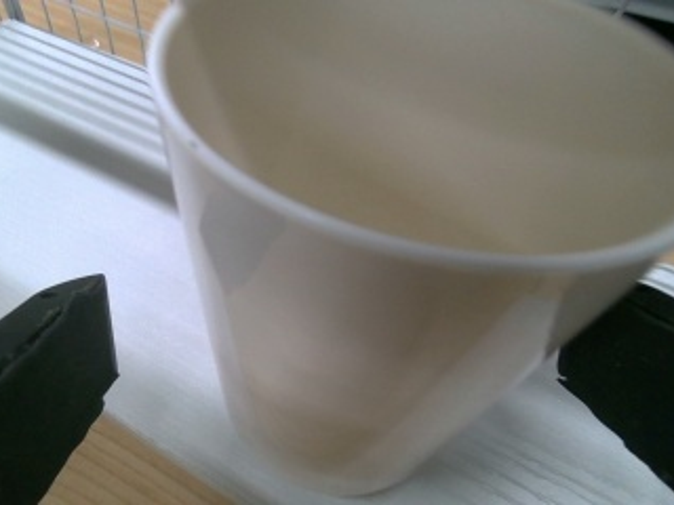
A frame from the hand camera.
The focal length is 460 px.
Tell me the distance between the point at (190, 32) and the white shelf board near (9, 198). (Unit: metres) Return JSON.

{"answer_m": 0.151}

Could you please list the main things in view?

Cup, white board, wooden surface, wire grid, black gripper fingers

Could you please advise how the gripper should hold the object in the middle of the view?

Gently, to avoid crushing it

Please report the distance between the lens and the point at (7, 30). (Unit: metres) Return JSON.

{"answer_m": 0.248}

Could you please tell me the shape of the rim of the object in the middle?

Round

